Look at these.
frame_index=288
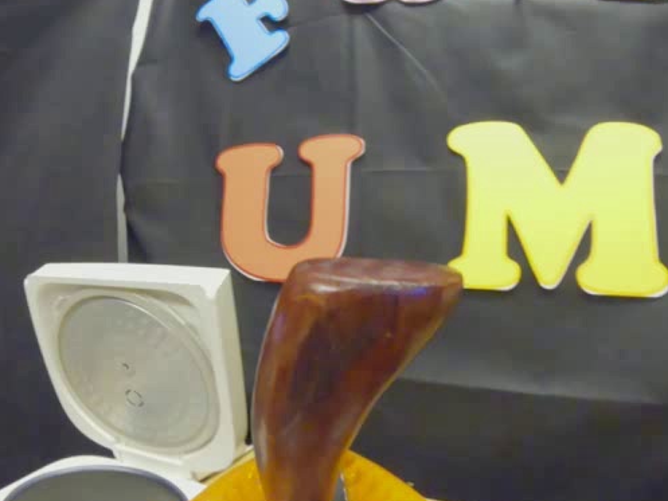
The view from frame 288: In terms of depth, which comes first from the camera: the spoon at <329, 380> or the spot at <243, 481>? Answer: I'd say the spoon at <329, 380>.
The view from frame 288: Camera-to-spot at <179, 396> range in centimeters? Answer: Maybe 35.1 cm.
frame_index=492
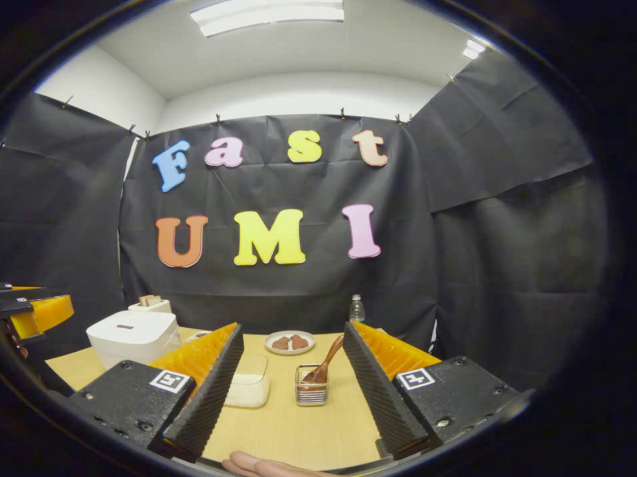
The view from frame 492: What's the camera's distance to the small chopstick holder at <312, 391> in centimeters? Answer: 33.9 cm.
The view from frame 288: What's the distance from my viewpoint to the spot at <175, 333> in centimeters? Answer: It's roughly 33.8 cm from the lens.
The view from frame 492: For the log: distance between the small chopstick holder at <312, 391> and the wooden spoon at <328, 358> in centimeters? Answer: About 10.3 cm apart.
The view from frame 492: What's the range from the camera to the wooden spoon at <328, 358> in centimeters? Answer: Maybe 42.5 cm.
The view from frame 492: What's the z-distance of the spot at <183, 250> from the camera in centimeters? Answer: Maybe 92.7 cm.
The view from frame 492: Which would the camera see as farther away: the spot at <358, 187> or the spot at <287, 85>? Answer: I'd go with the spot at <287, 85>.
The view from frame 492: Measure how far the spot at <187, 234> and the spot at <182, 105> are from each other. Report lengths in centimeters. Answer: Best guess: 152.5 cm.
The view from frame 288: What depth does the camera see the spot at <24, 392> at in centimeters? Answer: Depth: 82.6 cm.
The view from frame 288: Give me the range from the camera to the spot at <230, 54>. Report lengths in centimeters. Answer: The spot at <230, 54> sits about 80.1 cm away.
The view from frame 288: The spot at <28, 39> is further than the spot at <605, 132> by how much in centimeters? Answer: The spot at <28, 39> is farther by 24.6 cm.
